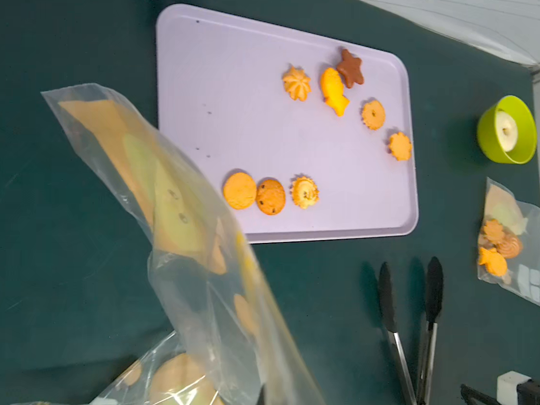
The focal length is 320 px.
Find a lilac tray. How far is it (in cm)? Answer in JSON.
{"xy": [220, 91], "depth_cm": 40.3}
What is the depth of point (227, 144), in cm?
40.1
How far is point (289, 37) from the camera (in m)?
0.449
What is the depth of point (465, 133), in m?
0.584
